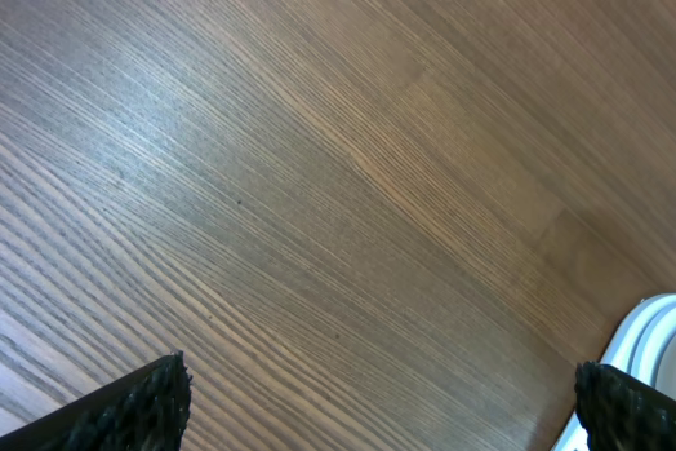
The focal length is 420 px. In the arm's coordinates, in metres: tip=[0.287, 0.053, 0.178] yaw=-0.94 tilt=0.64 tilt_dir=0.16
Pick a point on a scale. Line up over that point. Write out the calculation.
Scale: at (663, 312)
Going straight down, the gripper lands at: (298, 314)
Error right in the picture: about 0.295 m
Error up in the picture: about -0.003 m
Picture right, in the arm's axes = (cos(yaw), sin(yaw)) = (cos(-0.94), sin(-0.94)) = (0.590, -0.808)
Picture up, in the arm's axes = (-sin(yaw), cos(yaw)) = (0.808, 0.590)
Move = error right * picture right + error up * picture up = 0.295 * (0.590, -0.808) + (-0.003) * (0.808, 0.590) = (0.172, -0.240) m
Goal = tip + move = (0.287, 0.053) + (0.172, -0.240) = (0.459, -0.187) m
Length of the move = sqrt(0.172^2 + (-0.240)^2) = 0.295 m
Lined up before the move (within 0.02 m)? 0.295 >= 0.02, so no
